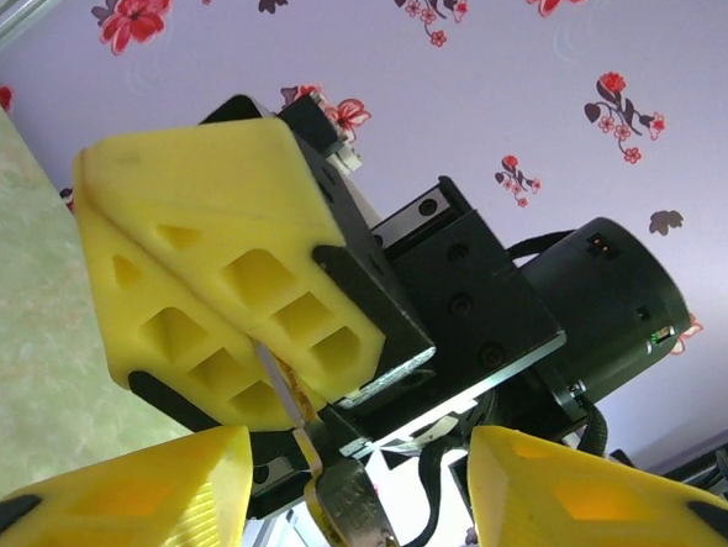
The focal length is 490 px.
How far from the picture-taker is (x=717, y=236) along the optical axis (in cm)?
63.3

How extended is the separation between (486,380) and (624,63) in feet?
2.16

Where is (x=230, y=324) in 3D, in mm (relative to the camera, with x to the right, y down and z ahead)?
(-24, 9, 85)

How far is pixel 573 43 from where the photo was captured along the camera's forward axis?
0.62m

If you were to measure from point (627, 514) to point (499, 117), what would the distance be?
2.087 ft

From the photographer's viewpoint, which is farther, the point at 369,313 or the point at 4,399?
the point at 4,399

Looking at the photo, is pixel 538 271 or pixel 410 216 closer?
pixel 410 216

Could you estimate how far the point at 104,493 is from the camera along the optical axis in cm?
6.9

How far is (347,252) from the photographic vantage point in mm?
80

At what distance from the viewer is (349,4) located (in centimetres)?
63.4

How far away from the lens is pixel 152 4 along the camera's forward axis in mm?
652

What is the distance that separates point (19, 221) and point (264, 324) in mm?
608

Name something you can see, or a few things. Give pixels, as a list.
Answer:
- key (354, 509)

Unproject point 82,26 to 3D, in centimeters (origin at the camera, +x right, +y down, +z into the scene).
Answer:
(-39.7, -34.7, 66.3)

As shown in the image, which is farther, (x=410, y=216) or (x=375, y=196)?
(x=375, y=196)

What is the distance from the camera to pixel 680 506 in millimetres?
64

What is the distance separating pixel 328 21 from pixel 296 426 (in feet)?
2.14

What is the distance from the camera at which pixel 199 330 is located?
87 millimetres
